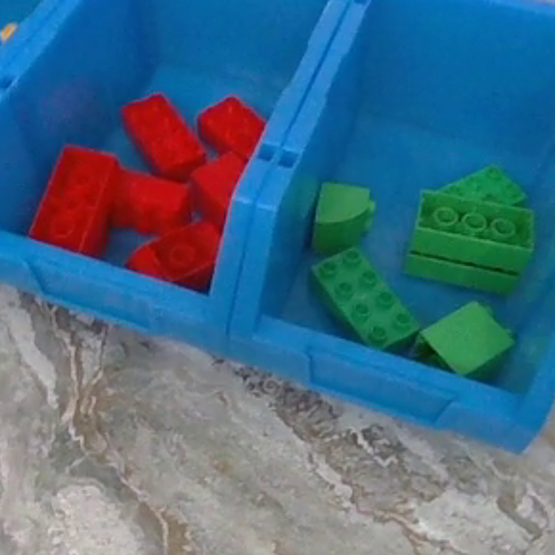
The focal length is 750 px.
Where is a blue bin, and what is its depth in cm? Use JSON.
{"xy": [393, 81], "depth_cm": 48.1}
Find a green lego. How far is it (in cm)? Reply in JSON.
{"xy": [351, 286], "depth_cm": 41.6}
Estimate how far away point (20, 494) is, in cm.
37.2
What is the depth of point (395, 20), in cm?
45.0
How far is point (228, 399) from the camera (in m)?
0.405
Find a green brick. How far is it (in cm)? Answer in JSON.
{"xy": [483, 234], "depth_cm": 42.1}
